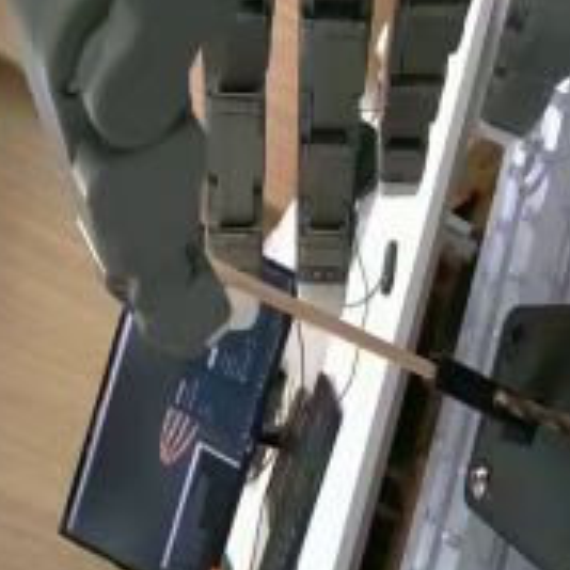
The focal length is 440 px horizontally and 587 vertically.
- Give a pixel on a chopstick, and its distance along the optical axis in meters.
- 331,325, 0.158m
